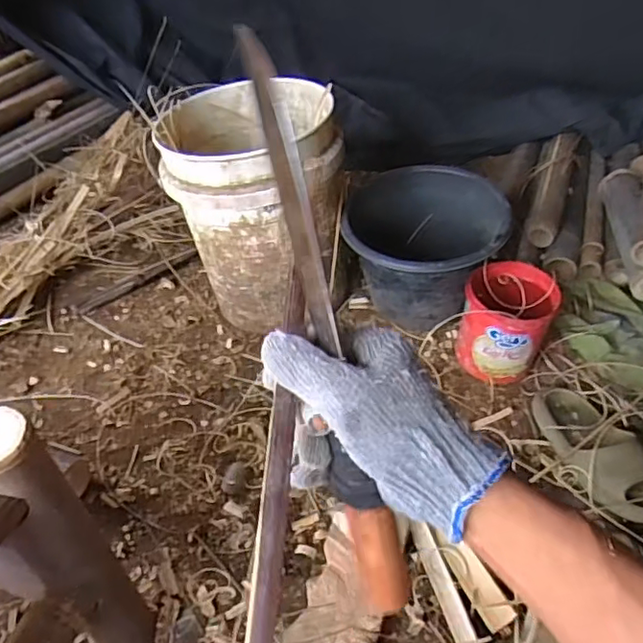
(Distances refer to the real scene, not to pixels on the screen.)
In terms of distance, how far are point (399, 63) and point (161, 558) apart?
1.230 m

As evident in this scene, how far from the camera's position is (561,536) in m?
0.285

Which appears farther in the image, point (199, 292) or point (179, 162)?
point (199, 292)

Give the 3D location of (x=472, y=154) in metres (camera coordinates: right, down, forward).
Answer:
(0.371, -0.411, 1.421)

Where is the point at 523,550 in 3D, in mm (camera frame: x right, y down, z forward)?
(101, 114, 288)

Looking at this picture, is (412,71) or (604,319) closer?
(604,319)

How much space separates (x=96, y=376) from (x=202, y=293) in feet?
0.888

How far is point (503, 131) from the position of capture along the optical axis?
1.365 metres

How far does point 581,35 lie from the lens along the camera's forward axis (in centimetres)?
123.2

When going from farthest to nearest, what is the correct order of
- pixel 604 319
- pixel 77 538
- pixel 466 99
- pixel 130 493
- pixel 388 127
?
1. pixel 388 127
2. pixel 466 99
3. pixel 604 319
4. pixel 130 493
5. pixel 77 538

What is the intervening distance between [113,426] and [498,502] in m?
0.804

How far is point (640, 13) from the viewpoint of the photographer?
1183mm

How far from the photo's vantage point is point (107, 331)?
1.129 m

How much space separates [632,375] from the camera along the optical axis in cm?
94.1

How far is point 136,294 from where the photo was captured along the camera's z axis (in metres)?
1.204

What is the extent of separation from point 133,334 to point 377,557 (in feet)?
2.899

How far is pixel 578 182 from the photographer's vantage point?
1236 millimetres

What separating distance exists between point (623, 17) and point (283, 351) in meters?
1.261

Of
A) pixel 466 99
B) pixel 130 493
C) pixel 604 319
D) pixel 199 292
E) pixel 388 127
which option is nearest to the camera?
pixel 130 493

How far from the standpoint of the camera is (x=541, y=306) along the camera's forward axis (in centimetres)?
90.6

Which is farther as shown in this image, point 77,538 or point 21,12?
point 21,12

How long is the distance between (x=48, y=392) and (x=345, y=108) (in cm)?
100.3

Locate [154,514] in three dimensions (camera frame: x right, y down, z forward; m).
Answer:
(-0.242, 0.281, 0.842)
